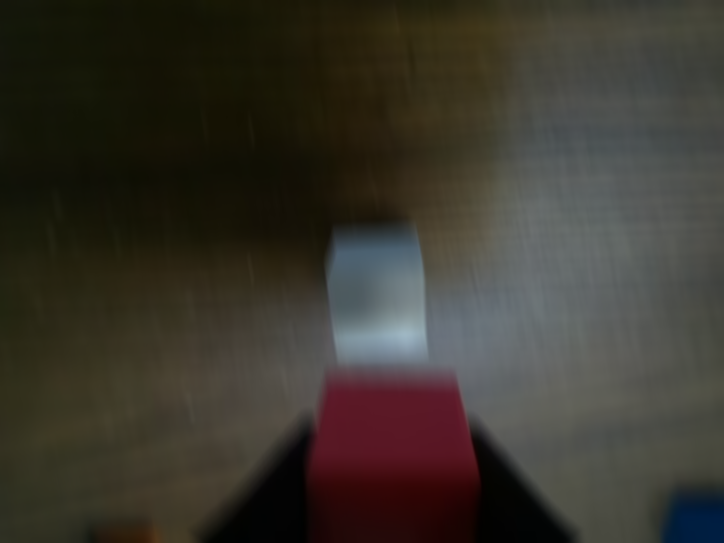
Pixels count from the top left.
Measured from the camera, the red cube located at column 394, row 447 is 77 mm away.
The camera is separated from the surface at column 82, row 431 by 185 mm.
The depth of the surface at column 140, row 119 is 143 mm.
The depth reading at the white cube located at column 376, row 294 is 130 mm.
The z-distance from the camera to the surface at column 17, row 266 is 161 mm.
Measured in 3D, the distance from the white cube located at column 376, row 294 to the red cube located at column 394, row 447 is 57 mm.
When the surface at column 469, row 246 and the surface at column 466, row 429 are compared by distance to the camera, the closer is the surface at column 466, row 429.
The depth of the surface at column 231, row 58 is 136 mm.
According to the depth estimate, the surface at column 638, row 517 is 191 mm from the camera.
